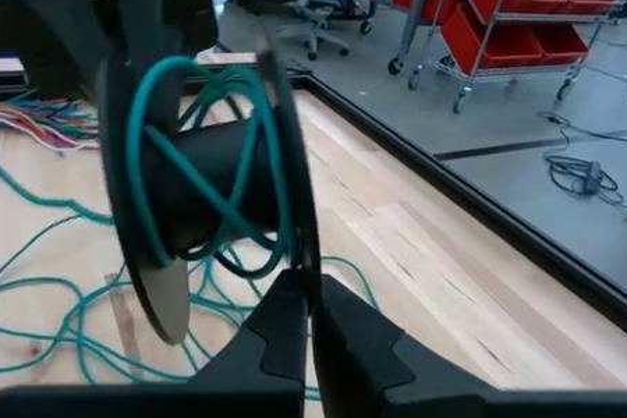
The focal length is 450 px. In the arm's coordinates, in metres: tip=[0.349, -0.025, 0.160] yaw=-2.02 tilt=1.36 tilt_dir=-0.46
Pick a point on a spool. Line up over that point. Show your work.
Spool: pixel (216, 169)
Spot straight below the gripper: (310, 289)
Gap right in the picture ≈ -0.024 m
Gap up in the picture ≈ 0.018 m
Picture right, in the arm's axes = (cos(yaw), sin(yaw)) = (cos(-2.02), sin(-2.02)) = (-0.434, -0.901)
Picture up, in the arm's axes = (-sin(yaw), cos(yaw)) = (0.901, -0.434)
Move = gap right · picture right + gap up · picture up = -0.024 · (-0.434, -0.901) + 0.018 · (0.901, -0.434) = (0.027, 0.014) m
Target = tip + move = (0.349, -0.025) + (0.027, 0.014) = (0.376, -0.011) m
Length of the move = √(0.027² + 0.014²) = 0.030 m
Lined up to begin with (within 0.02 m)? 0.030 ≥ 0.02, so no
